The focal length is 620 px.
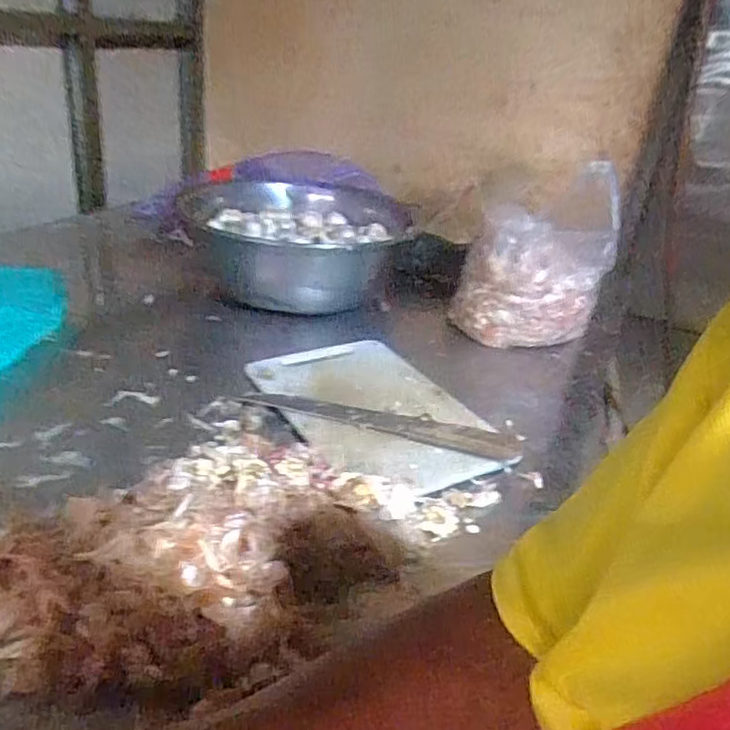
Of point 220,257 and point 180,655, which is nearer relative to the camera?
point 180,655

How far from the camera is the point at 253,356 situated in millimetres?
1125

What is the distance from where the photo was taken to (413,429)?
30.65 inches

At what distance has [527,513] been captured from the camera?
2.349 ft

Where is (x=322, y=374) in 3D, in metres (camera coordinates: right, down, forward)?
(-0.062, 0.013, 0.897)

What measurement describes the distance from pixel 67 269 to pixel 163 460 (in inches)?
33.46

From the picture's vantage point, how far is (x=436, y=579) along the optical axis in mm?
611

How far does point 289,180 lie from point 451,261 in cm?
36.7

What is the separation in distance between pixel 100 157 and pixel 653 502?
5.040 ft

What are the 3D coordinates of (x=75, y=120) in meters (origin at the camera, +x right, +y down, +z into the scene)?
(-0.650, -0.548, 1.391)

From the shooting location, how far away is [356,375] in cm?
90.0

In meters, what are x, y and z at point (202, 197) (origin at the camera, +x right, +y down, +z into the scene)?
(-0.356, -0.368, 1.361)

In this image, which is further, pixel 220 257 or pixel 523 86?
pixel 523 86

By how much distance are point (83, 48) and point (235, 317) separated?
24.24 inches

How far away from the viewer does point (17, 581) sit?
504mm

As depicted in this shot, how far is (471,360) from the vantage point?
1.023 m

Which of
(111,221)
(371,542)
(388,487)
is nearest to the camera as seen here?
(371,542)

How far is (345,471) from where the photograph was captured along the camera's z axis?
0.695 m

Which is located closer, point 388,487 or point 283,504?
point 283,504

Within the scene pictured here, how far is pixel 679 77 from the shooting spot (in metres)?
1.447

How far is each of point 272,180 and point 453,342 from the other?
20.22 inches

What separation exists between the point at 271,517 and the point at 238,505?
3.6cm

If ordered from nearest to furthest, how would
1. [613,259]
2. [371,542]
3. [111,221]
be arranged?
[371,542] < [613,259] < [111,221]
